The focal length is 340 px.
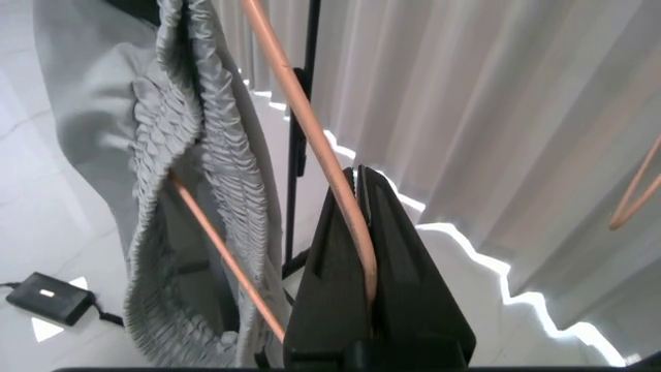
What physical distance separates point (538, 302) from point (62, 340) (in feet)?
5.066

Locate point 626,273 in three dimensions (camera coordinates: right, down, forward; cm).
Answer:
(83.0, 24.0, 90.7)

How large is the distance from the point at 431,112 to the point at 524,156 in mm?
352

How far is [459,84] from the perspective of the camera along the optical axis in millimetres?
1107

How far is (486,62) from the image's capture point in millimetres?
1005

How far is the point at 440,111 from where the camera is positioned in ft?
3.936

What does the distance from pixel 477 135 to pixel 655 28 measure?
491 mm

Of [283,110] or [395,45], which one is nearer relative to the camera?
[395,45]

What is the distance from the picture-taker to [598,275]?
978 mm

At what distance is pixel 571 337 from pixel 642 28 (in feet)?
3.138

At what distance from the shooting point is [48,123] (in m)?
1.653

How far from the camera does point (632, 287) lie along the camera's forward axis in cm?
92.4

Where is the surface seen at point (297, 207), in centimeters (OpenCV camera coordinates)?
(-12.7, 8.7, 142.9)

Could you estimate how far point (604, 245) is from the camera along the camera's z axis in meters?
0.946

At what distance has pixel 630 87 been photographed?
792 millimetres

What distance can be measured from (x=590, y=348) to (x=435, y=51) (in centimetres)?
113.1

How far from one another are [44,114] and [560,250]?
7.781ft

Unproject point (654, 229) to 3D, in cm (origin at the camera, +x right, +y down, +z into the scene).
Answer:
(84.5, 11.1, 84.4)

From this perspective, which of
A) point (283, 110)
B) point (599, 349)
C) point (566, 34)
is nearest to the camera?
point (566, 34)

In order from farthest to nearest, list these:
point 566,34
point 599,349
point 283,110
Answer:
1. point 283,110
2. point 599,349
3. point 566,34

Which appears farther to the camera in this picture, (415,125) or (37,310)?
(415,125)

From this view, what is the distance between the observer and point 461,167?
4.015 ft

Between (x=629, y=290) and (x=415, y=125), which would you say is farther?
(x=415, y=125)
